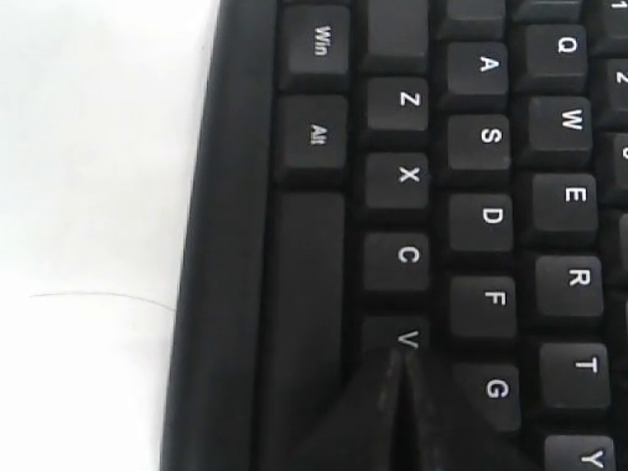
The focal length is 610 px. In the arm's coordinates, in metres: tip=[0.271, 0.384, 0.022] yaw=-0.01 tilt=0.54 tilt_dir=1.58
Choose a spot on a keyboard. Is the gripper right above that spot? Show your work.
Keyboard: at (494, 218)
Where the gripper would land: (401, 424)
Error right in the image ≈ 0.020 m
Error up in the image ≈ 0.044 m
Image right, in the arm's axes = (cos(yaw), sin(yaw)) = (cos(-0.01), sin(-0.01)) = (1.000, -0.010)
Image up, in the arm's axes = (-sin(yaw), cos(yaw)) = (0.010, 1.000)
Move = error right × image right + error up × image up = 0.020 × (1.000, -0.010) + 0.044 × (0.010, 1.000) = (0.020, 0.044) m
Goal = tip + move = (0.271, 0.384) + (0.020, 0.044) = (0.291, 0.428) m
Length of the move = √(0.020² + 0.044²) = 0.048 m
Lined up (within 0.02 m)? 0.048 ≥ 0.02, so no
